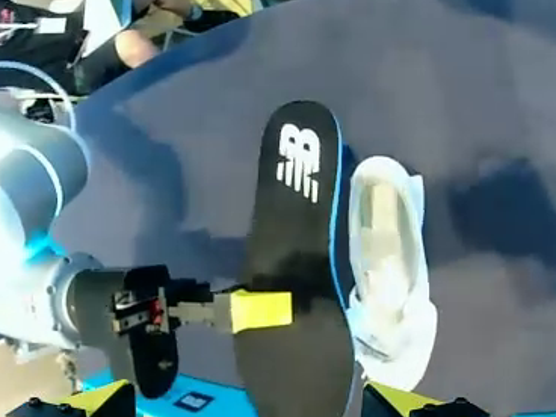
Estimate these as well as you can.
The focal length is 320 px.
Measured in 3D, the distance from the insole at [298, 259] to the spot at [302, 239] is 1.3 cm.
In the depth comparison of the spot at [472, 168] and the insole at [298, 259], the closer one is the insole at [298, 259].
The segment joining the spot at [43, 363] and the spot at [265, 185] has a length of 259.1 cm.
